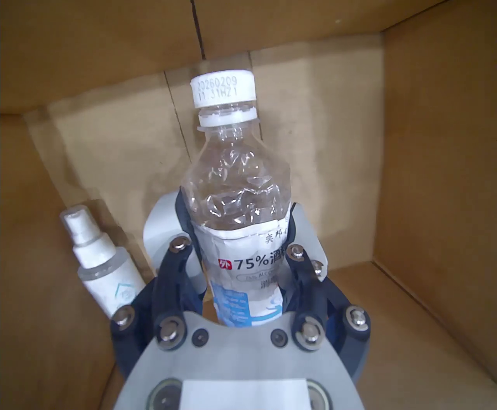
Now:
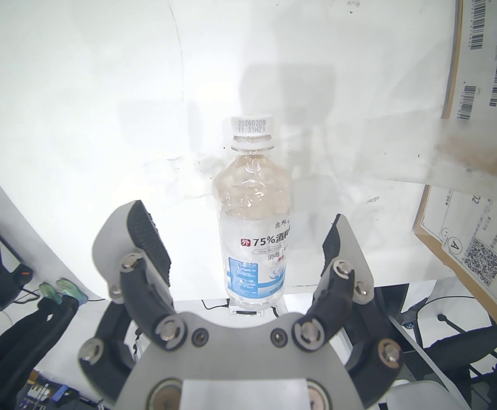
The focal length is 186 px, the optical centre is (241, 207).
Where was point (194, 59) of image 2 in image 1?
out of view
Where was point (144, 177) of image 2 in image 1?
out of view
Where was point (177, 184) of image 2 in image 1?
out of view
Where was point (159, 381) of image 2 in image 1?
on the gripper
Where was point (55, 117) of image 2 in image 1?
out of view
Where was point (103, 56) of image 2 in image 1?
out of view
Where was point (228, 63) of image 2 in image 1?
out of view
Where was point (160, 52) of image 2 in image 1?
out of view
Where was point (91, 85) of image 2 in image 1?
out of view
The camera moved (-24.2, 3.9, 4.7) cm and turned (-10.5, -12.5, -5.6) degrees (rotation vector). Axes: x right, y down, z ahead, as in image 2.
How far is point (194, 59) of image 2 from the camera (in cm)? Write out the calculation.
Match in image 1: out of view, so can't triangulate
Estimated depth ≈ 13.7 cm
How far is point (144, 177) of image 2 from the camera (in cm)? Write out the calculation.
Match in image 1: out of view, so can't triangulate
Estimated depth ≈ 19.3 cm
